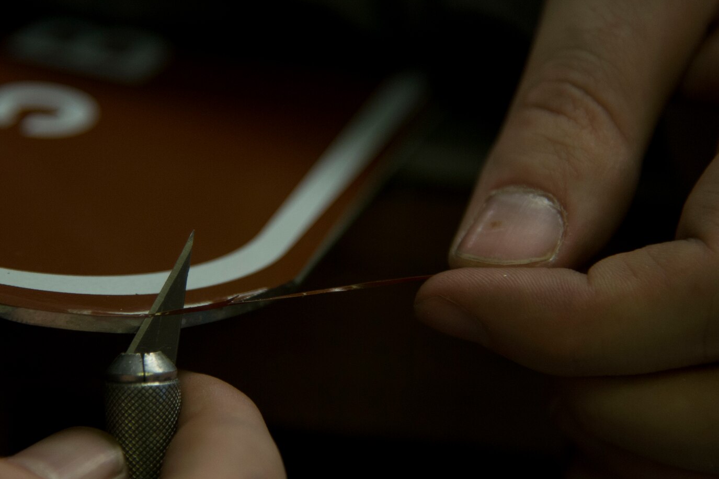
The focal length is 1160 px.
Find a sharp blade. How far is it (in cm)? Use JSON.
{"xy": [165, 303], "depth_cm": 17.0}
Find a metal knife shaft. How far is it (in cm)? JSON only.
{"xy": [142, 418], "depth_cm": 16.1}
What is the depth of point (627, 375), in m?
0.180
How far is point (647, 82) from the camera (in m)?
0.197
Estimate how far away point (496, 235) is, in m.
0.188
